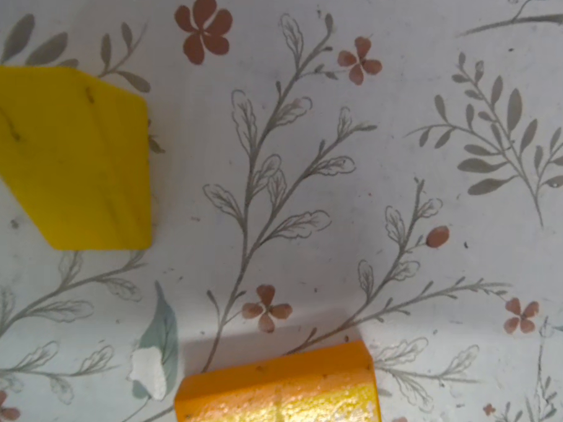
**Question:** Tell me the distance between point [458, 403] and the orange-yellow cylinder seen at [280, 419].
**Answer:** Approximately 6.1 cm

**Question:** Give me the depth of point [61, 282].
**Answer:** Approximately 13.2 cm

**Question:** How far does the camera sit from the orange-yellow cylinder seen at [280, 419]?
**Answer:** Approximately 12.2 cm

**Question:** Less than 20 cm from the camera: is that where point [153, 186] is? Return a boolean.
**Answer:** True

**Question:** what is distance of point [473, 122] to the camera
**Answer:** Approximately 12.4 cm

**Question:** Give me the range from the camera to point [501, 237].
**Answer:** Approximately 12.8 cm

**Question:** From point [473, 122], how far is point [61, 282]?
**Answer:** Approximately 13.2 cm

